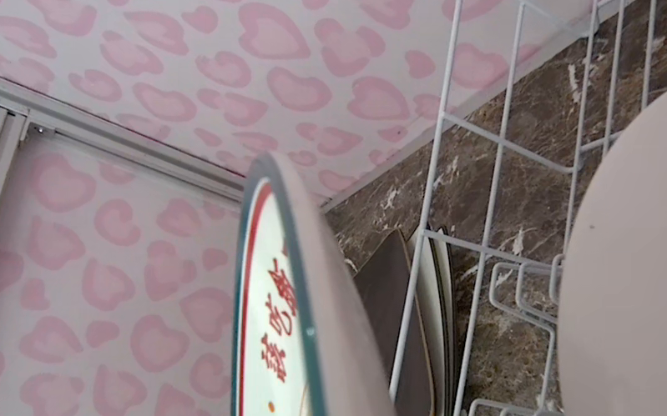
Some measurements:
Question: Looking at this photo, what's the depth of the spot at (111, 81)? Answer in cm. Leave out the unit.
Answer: 72.9

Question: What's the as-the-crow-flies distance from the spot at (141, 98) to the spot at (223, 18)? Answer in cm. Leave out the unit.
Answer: 19.6

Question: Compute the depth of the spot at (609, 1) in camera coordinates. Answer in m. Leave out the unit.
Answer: 0.451

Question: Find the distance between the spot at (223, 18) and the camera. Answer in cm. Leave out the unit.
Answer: 60.4

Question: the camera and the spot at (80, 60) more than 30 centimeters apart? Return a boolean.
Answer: true

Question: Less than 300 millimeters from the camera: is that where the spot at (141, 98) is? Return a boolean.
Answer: false

